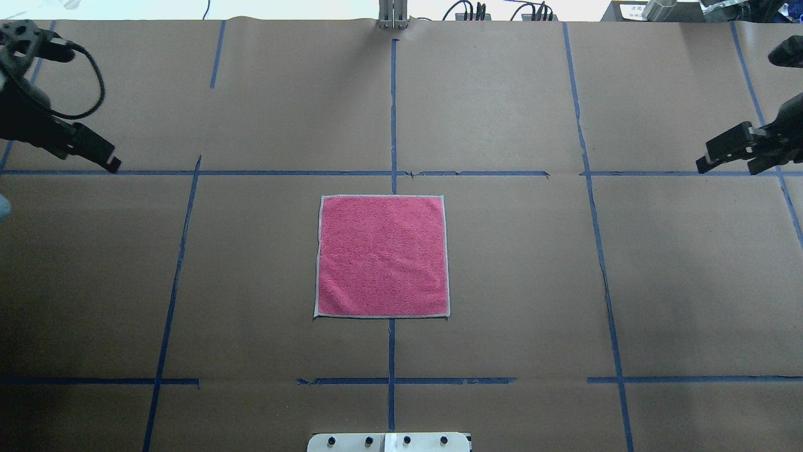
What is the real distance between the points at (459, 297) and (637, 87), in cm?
63.2
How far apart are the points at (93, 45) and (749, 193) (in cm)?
146.2
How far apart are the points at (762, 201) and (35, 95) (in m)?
1.226
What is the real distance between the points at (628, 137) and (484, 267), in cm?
43.2
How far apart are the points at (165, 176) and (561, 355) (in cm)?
83.9
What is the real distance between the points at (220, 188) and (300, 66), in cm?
32.9
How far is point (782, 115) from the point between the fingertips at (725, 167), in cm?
12.6
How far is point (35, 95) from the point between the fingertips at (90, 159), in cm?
14.2
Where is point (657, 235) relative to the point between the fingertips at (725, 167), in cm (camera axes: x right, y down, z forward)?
1.9, 10.5, 20.6
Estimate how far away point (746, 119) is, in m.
0.950
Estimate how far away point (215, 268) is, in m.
0.825
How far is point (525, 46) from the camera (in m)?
1.020
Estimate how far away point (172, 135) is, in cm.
92.9
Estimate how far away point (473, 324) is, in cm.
79.1
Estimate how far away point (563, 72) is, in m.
0.988
